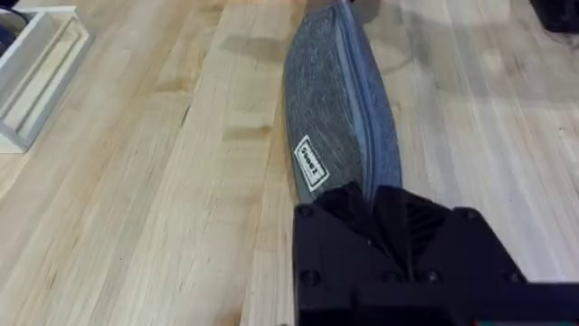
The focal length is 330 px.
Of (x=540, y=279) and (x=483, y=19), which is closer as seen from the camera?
(x=540, y=279)

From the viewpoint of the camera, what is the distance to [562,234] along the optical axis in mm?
239

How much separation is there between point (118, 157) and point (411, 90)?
290 millimetres

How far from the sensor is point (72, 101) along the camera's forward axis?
355 millimetres

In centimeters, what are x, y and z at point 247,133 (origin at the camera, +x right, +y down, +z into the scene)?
(-3.8, -3.1, 31.3)

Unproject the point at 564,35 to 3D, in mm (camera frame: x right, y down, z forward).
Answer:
(304, -143, 361)

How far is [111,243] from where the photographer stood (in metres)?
0.260

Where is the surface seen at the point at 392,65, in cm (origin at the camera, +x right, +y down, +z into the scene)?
(11.3, -10.7, 35.2)

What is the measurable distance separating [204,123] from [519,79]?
316mm

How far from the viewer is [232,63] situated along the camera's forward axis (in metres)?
0.373

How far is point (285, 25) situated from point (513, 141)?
0.277 meters

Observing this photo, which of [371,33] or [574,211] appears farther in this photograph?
[371,33]

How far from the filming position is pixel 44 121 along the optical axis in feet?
1.113

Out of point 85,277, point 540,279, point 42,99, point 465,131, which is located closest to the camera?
point 540,279

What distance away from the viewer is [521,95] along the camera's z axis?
1.038 ft

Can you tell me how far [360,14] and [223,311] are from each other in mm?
363

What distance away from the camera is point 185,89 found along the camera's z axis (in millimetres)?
354

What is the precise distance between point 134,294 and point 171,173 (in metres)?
0.103

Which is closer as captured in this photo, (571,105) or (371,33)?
(571,105)

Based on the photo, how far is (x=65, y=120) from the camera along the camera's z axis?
0.339 meters

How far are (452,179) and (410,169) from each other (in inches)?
1.34

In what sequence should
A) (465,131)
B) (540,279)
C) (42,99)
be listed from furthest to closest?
(42,99), (465,131), (540,279)

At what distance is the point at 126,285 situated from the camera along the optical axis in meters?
0.240
